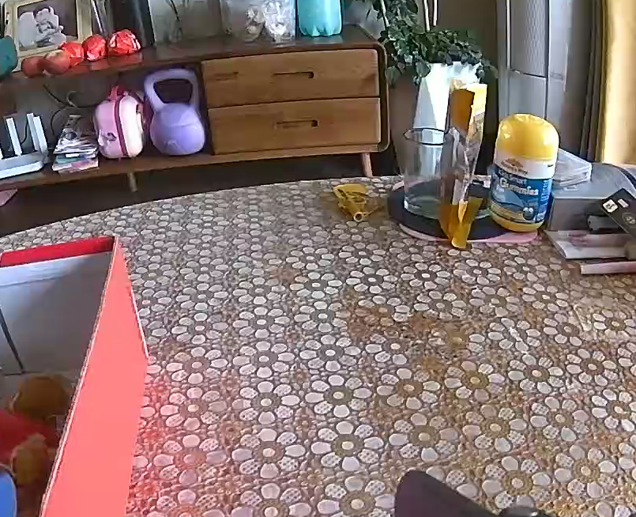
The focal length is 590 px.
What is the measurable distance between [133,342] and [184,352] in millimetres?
60

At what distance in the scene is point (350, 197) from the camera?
619 mm

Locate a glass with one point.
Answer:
(426,172)

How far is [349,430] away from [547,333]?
0.599 ft

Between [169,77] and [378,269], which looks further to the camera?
[169,77]

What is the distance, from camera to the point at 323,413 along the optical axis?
0.363 metres

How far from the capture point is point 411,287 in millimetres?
484

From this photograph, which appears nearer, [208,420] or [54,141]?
[208,420]

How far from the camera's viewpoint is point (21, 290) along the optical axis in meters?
0.358

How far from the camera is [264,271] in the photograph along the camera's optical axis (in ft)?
1.688

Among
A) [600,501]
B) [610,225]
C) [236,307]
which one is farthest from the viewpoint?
[610,225]

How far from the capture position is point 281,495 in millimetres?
307

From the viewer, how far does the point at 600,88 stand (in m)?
1.446

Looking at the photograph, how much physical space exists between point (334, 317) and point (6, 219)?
1654 mm

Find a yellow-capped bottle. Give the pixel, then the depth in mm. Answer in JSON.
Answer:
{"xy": [524, 172], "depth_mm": 519}

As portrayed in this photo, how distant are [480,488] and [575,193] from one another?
0.353 meters

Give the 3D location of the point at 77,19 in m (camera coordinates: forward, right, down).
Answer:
(1.716, -0.746, -0.813)

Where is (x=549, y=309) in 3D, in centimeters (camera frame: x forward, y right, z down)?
(45.3, 18.9, 3.6)

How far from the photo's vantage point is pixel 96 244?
0.354m
